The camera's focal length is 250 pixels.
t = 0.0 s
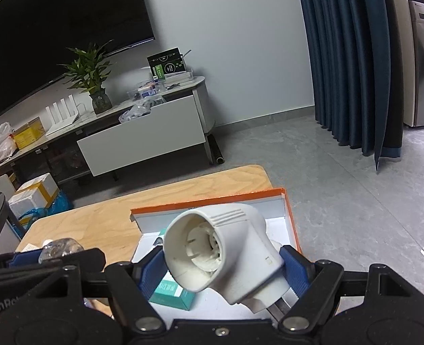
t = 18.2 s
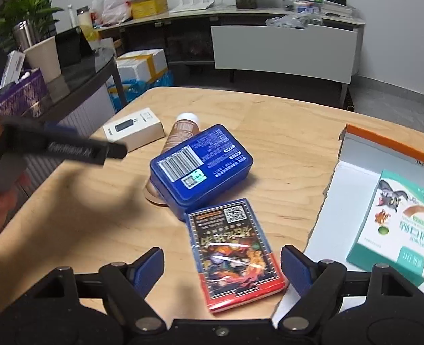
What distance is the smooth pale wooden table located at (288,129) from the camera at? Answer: approx. 1.1 ft
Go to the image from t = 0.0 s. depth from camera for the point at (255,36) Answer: approx. 4.5 ft
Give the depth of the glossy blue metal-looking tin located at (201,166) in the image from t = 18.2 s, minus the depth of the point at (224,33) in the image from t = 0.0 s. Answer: -3.7 ft
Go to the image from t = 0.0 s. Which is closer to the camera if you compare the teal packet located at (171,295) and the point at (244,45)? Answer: the teal packet located at (171,295)
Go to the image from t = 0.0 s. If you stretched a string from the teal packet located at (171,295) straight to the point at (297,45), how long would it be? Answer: approx. 5.3 ft
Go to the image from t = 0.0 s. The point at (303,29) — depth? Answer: approx. 4.4 ft
